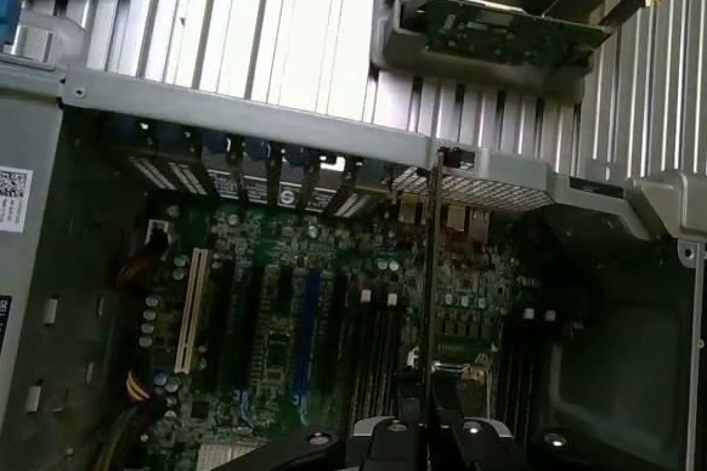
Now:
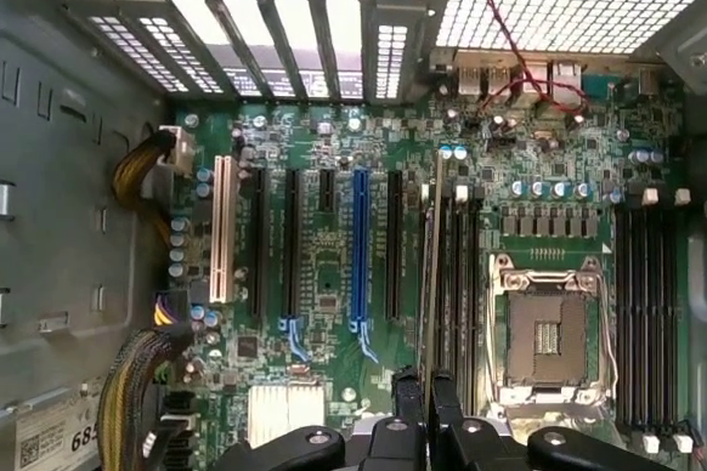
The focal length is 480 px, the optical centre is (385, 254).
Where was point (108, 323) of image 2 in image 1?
[91, 393]
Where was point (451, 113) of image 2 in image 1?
[390, 234]
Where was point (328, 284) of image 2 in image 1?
[276, 361]
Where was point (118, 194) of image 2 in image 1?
[117, 285]
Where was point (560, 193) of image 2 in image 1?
[465, 304]
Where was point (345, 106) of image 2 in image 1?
[306, 214]
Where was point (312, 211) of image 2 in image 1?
[270, 299]
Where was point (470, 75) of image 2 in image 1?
[408, 207]
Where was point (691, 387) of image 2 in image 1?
hidden
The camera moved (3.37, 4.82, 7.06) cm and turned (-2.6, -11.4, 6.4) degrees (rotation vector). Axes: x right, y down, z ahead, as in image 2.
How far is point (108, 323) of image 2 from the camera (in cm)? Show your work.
In image 1: (91, 393)
Lens distortion: small
Corrected for the turn = (91, 393) rotated by (2.6, 11.4, -6.4) degrees = (226, 382)
Shift in x = 226 - 108 = 118 px
Pixels from centre = 226 - 385 = -159 px
Depth = (focal length · move right - pixels from centre · move ahead) / shift = (480 · 3.37 - (-159) · 7.06) / 118 = (1617.6 - (-1122.54)) / 118 = 2740.14 / 118 = 23.2 cm
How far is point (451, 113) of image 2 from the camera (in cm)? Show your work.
In image 1: (390, 234)
Lens distortion: small
Corrected for the turn = (390, 234) rotated by (2.6, 11.4, -6.4) degrees = (483, 206)
Shift in y = 206 - 113 = 93 px
Pixels from centre = 206 - 254 = -48 px
Depth = (focal length · move down - pixels from centre · move ahead) / shift = (480 · 4.82 - (-48) · 7.06) / 93 = (2313.6 - (-338.88)) / 93 = 2652.48 / 93 = 28.5 cm
